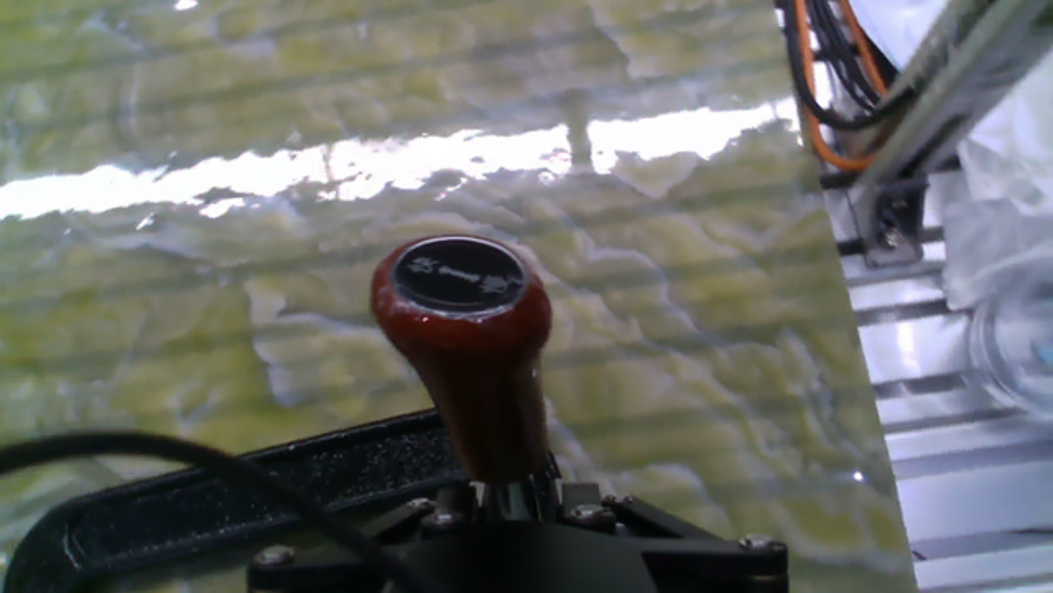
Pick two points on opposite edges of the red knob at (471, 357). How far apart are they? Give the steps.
Actual span ≈ 3.7 cm
Endpoints: (425, 385), (550, 310)
Span in the image = √((550 - 425)² + (385 - 310)²) = 146 px
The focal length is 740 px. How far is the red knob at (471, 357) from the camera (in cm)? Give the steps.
Distance = focal length × actual span / span in the image = 740 × 3.7 / 146 = 18.8 cm
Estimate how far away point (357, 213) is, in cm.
44.2
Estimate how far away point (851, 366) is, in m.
0.393
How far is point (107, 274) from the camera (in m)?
0.444
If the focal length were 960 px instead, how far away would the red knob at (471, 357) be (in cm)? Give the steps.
Distance = focal length × actual span / span in the image = 960 × 3.7 / 146 = 24.3 cm
